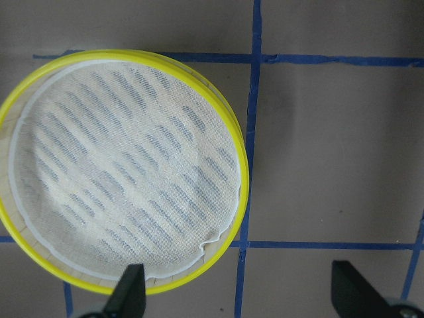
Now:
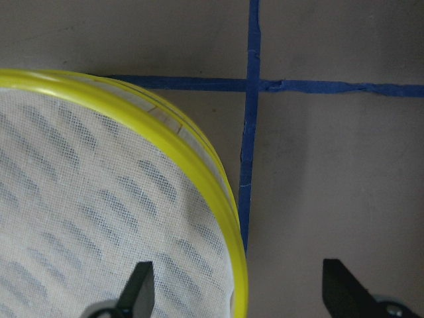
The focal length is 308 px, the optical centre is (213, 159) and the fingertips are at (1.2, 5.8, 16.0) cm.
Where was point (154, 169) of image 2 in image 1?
[191, 112]
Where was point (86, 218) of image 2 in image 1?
[149, 142]
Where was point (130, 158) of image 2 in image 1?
[177, 104]
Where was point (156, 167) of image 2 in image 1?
[193, 110]
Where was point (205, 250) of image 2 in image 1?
[223, 163]
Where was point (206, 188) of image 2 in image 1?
[226, 120]
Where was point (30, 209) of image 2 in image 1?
[115, 136]
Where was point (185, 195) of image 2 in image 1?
[211, 128]
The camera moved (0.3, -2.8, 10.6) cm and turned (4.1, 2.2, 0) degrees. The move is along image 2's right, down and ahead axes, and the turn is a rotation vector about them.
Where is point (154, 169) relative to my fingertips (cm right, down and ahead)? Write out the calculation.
Match in image 1: (191, 112)
Lens distortion: small
Without the rotation = (191, 112) rotated by (-4.1, -2.2, 0) degrees = (179, 134)
Shift in y = 134 - 169 = -35 px
Pixels from centre = 134 - 159 = -25 px
Depth = (focal length × move down - pixels from centre × move ahead) / shift = (308 × (-2.8) - (-25) × 10.6) / (-35) = (-862.4 - (-265)) / (-35) = -597.4 / (-35) = 17.1 cm
Right of the camera = (x - centre x) × depth / focal length = (154 - 213) × 17.1 / 308 = -3.3 cm
Down from the camera = (y - centre y) × depth / focal length = (169 - 159) × 17.1 / 308 = 0.6 cm
Offset = (right, down, depth) - fingertips = (-3.3, 0.6, 17.1) - (1.2, 5.8, 16.0) = (-4.5, -5.2, 1.1) cm
Between the fingers? no
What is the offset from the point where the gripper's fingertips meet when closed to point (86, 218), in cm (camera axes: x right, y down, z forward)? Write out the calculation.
Match in image 1: (149, 142)
Lens distortion: small
Without the rotation = (149, 142) rotated by (-4.1, -2.2, 0) degrees = (137, 164)
Shift in y = 164 - 218 = -54 px
Pixels from centre = 164 - 159 = 5 px
Depth = (focal length × move down - pixels from centre × move ahead) / shift = (308 × (-2.8) - 5 × 10.6) / (-54) = (-862.4 - 53) / (-54) = -915.4 / (-54) = 17.0 cm
Right of the camera = (x - centre x) × depth / focal length = (86 - 213) × 17.0 / 308 = -7.0 cm
Down from the camera = (y - centre y) × depth / focal length = (218 - 159) × 17.0 / 308 = 3.3 cm
Offset = (right, down, depth) - fingertips = (-7.0, 3.3, 17.0) - (1.2, 5.8, 16.0) = (-8.2, -2.5, 1.0) cm
Between the fingers? no
